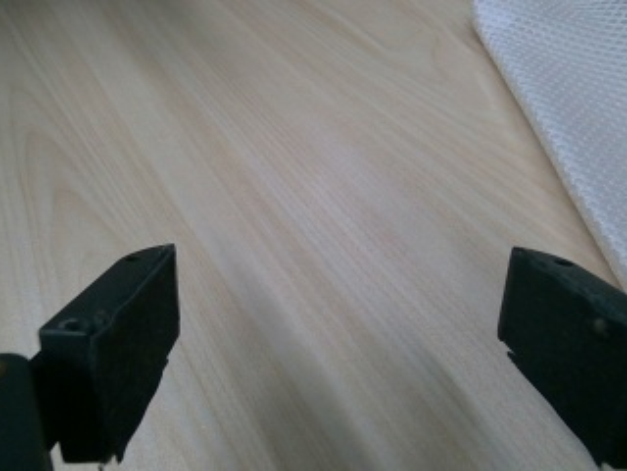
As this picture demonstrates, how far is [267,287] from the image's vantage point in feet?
0.46

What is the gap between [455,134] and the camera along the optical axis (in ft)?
0.56

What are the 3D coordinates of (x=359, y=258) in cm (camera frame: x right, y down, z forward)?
(1.5, 0.8, 14.5)

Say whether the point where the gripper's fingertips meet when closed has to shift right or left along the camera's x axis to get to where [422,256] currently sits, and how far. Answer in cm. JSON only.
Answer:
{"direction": "right", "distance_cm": 3.2}

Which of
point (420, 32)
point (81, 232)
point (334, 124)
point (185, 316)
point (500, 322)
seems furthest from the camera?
point (420, 32)

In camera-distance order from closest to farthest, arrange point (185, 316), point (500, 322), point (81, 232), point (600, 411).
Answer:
point (600, 411) → point (500, 322) → point (185, 316) → point (81, 232)

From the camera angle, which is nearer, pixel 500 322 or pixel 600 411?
pixel 600 411

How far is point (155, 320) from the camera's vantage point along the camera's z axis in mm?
76

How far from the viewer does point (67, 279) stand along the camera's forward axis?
0.15 metres

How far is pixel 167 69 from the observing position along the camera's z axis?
207 millimetres

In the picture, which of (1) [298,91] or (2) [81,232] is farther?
(1) [298,91]

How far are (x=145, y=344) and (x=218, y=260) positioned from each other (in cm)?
7.5

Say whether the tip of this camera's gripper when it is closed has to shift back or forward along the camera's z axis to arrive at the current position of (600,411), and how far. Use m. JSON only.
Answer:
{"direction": "back", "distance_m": 0.044}

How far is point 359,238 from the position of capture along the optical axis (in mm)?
149

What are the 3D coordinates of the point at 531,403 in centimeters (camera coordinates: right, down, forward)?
(5.9, 4.6, 11.8)

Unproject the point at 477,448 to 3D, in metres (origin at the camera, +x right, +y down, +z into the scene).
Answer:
(0.043, 0.056, 0.113)

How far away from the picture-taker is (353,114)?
0.594 ft

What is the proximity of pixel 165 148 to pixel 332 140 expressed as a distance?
0.07m

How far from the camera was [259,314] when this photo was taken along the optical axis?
0.14 metres

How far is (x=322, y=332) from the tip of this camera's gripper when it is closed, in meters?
0.03

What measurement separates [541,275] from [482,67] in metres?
0.14

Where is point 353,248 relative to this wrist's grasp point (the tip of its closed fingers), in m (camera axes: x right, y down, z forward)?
(0.009, -0.002, 0.034)

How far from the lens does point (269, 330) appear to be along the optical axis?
0.436 feet

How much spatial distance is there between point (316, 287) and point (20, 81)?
191mm

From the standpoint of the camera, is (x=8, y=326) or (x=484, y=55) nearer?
(x=8, y=326)

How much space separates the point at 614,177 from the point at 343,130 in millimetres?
97
